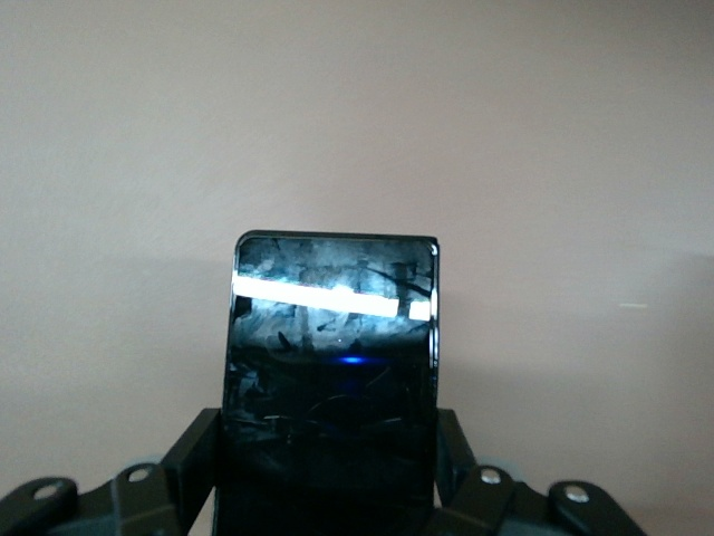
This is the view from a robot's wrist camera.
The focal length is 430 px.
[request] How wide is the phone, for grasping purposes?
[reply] 2.9 in
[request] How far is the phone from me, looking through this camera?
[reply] 5.9 in
